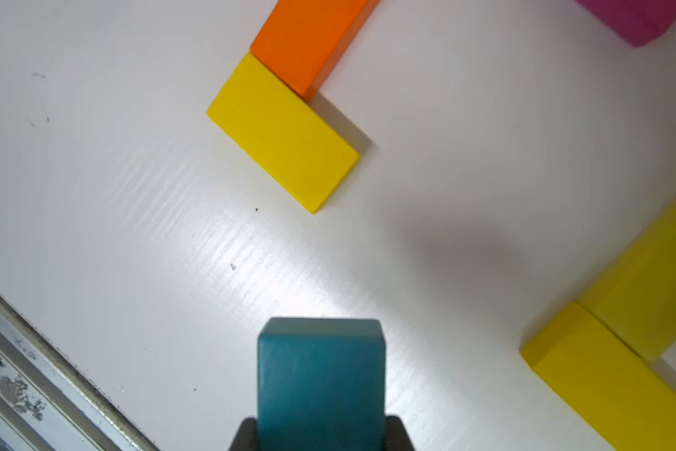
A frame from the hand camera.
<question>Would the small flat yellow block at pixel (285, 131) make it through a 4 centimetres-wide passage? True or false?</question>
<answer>True</answer>
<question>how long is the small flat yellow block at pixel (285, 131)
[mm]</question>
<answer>61 millimetres</answer>
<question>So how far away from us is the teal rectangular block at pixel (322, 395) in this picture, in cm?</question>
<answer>8.1 centimetres</answer>
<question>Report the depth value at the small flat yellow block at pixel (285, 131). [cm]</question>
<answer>14.9 centimetres</answer>
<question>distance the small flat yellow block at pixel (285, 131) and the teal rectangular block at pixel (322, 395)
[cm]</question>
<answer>10.0 centimetres</answer>
